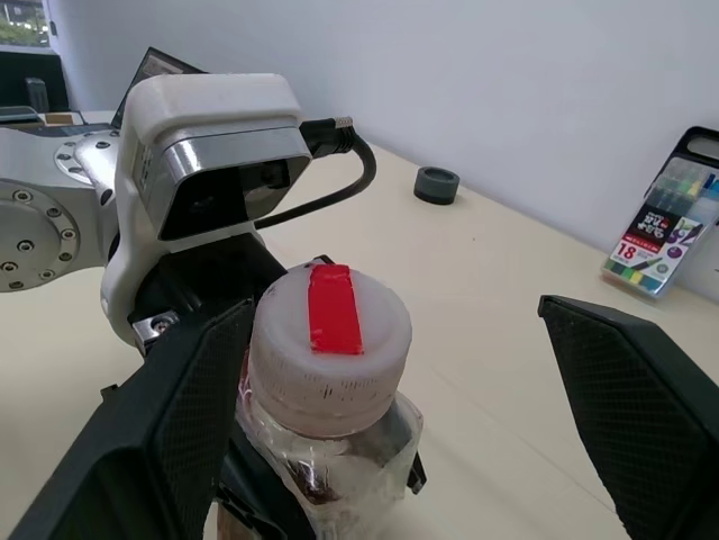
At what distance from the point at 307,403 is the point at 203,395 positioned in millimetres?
37

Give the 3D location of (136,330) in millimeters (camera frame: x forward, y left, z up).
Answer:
(154, 76, -20)

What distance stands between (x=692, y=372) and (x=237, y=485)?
10.6cm

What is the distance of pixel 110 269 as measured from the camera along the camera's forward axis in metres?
0.167

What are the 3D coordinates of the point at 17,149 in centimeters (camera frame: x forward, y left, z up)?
(17.7, 13.6, 5.0)

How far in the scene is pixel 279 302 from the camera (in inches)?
4.47

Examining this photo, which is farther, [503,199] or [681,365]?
[503,199]

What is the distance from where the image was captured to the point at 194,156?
0.355 ft

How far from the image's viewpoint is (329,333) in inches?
4.14

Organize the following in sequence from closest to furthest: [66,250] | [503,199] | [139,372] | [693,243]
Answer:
[139,372], [66,250], [693,243], [503,199]

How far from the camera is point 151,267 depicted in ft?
0.525

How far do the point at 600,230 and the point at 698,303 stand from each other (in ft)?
0.456

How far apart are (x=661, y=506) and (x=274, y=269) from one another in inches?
5.11

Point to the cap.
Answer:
(329, 343)

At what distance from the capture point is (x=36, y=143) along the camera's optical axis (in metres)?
0.185

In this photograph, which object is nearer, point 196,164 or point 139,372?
point 139,372

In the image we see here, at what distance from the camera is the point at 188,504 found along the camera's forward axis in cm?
6.4

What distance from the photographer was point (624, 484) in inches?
2.89
